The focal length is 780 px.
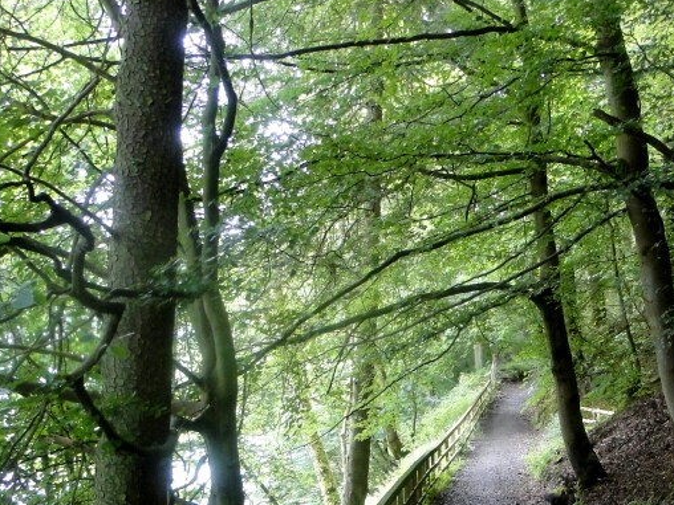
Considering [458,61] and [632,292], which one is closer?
[458,61]

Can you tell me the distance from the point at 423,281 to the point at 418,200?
135 inches

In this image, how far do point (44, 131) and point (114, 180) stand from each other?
1.79 metres

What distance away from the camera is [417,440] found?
1144 inches

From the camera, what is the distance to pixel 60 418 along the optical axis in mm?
5866

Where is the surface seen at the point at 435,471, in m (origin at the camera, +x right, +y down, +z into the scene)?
(2.25, 5.03, 17.49)

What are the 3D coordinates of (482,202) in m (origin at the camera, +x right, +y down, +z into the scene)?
(1.94, -0.67, 10.32)

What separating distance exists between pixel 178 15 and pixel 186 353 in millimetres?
4055

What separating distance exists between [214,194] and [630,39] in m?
6.81

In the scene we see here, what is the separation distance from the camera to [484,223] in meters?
9.76

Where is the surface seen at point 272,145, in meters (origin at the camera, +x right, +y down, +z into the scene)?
(-0.56, -0.96, 7.41)

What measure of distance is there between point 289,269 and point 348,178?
1829 millimetres

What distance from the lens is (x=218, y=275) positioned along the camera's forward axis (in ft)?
18.1

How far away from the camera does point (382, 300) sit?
12.6 metres

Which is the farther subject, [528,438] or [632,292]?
[528,438]

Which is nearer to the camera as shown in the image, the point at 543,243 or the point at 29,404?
the point at 29,404

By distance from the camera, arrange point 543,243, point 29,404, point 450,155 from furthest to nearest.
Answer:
point 543,243 → point 450,155 → point 29,404

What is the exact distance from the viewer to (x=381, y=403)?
574 inches

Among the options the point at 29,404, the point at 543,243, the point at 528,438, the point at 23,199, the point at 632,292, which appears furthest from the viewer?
the point at 528,438

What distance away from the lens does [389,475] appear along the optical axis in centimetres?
2114

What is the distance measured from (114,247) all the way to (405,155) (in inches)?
142

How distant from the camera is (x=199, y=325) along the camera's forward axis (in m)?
6.34

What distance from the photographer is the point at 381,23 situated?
30.1 ft
